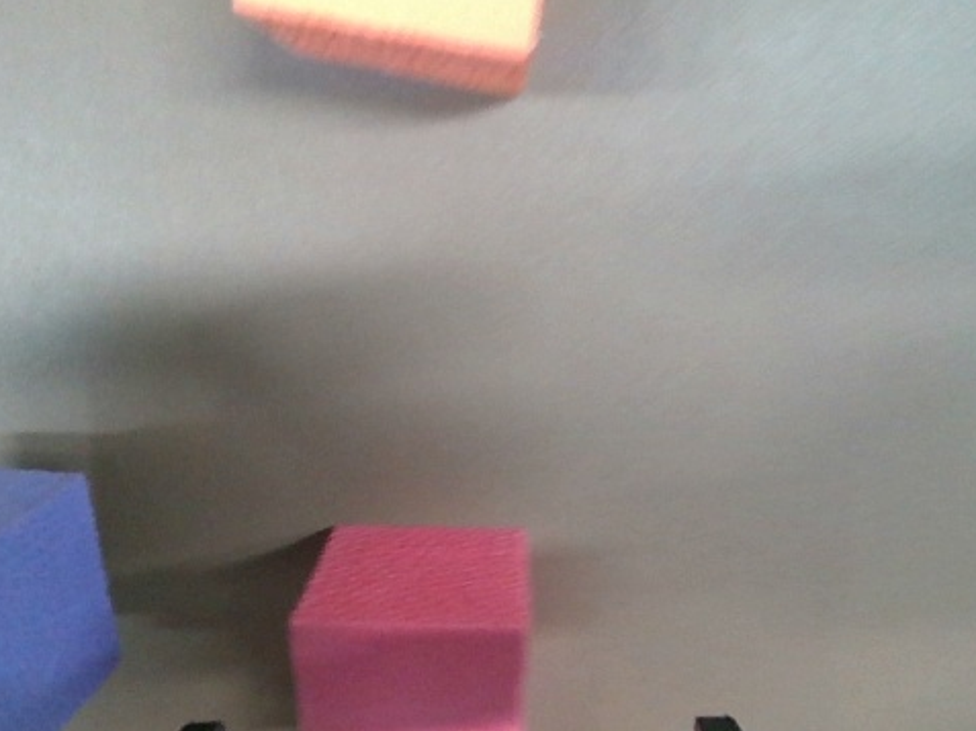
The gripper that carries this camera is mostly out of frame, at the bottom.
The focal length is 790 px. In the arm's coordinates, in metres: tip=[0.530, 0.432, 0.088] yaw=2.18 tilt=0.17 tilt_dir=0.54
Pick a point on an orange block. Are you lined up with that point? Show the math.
Orange block: at (445, 17)
Spot straight below the gripper: (471, 659)
Gap right in the picture ≈ -0.001 m
Gap up in the picture ≈ 0.140 m
Picture right, in the arm's axes = (cos(yaw), sin(yaw)) = (cos(2.18), sin(2.18)) = (-0.572, 0.820)
Picture up, in the arm's axes = (-sin(yaw), cos(yaw)) = (-0.820, -0.572)
Move = gap right × picture right + gap up × picture up = -0.001 × (-0.572, 0.820) + 0.140 × (-0.820, -0.572) = (-0.114, -0.081) m
Target = tip + move = (0.530, 0.432) + (-0.114, -0.081) = (0.416, 0.351) m
Distance to move = √((-0.114)² + (-0.081)²) = 0.140 m
Lined up (within 0.02 m)? 0.140 ≥ 0.02, so no
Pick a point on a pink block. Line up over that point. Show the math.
Pink block: at (410, 627)
Spot straight below the gripper: (471, 659)
Gap right in the picture ≈ -0.014 m
Gap up in the picture ≈ 0.008 m
Picture right, in the arm's axes = (cos(yaw), sin(yaw)) = (cos(2.18), sin(2.18)) = (-0.572, 0.820)
Picture up, in the arm's axes = (-sin(yaw), cos(yaw)) = (-0.820, -0.572)
Move = gap right × picture right + gap up × picture up = -0.014 × (-0.572, 0.820) + 0.008 × (-0.820, -0.572) = (0.001, -0.016) m
Target = tip + move = (0.530, 0.432) + (0.001, -0.016) = (0.531, 0.416) m
Distance to move = √(0.001² + (-0.016)²) = 0.016 m
Lined up already (within 0.02 m)? 0.016 < 0.02, so yes
